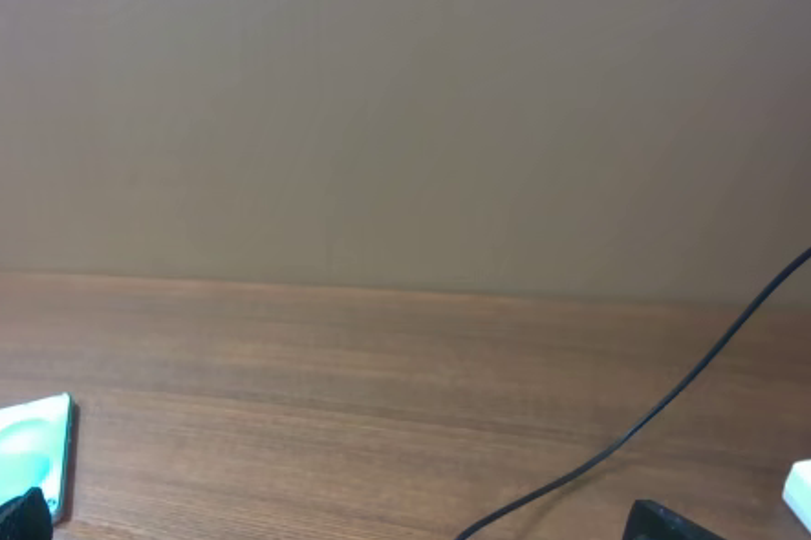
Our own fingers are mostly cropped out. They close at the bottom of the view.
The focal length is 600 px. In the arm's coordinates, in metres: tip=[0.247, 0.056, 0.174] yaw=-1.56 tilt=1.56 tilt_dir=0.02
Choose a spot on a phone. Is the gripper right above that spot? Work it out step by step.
Phone: pixel (19, 451)
Where the gripper would land: below the picture
Offset right in the picture ≈ -0.235 m
Offset up in the picture ≈ 0.257 m
Picture right, in the arm's axes = (cos(yaw), sin(yaw)) = (cos(-1.56), sin(-1.56)) = (0.011, -1.000)
Picture up, in the arm's axes = (-sin(yaw), cos(yaw)) = (1.000, 0.011)
Move = offset right × picture right + offset up × picture up = -0.235 × (0.011, -1.000) + 0.257 × (1.000, 0.011) = (0.254, 0.238) m
Target = tip + move = (0.247, 0.056) + (0.254, 0.238) = (0.501, 0.294) m
Distance to move = √(0.254² + 0.238²) = 0.348 m
Lined up (within 0.02 m)? 0.348 ≥ 0.02, so no
